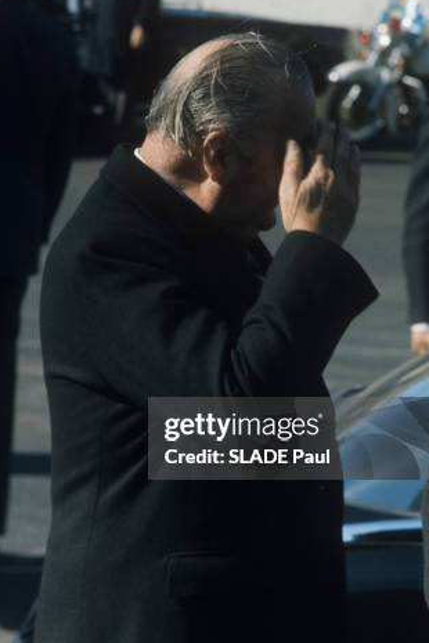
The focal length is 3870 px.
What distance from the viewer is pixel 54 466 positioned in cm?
538

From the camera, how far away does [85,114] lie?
3299cm

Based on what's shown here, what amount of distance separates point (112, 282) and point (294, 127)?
32 centimetres

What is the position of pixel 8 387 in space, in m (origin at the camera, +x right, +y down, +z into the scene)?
(-0.63, 0.20, 11.85)

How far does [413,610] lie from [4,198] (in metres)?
4.56

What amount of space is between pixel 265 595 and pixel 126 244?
502 millimetres

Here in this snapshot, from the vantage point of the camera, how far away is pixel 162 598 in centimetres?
510

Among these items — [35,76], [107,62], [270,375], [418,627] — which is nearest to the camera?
[270,375]

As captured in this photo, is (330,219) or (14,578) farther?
(14,578)

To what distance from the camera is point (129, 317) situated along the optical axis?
507 cm

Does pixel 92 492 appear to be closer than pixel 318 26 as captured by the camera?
Yes

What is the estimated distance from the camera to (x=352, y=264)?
509 cm

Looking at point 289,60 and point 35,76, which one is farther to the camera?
point 35,76

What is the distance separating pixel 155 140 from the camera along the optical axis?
5.26 metres

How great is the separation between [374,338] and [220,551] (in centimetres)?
1398

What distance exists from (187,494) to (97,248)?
363 mm

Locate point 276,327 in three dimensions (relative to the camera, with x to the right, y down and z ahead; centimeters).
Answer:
(8, 1, 494)

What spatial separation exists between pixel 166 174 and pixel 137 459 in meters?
0.40

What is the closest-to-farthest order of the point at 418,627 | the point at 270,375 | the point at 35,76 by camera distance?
the point at 270,375 < the point at 418,627 < the point at 35,76

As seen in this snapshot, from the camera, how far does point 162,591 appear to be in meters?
5.10

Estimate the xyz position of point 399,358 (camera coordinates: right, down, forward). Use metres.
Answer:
(0.86, 0.17, 17.95)

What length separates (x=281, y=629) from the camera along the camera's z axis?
203 inches

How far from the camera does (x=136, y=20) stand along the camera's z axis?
102ft
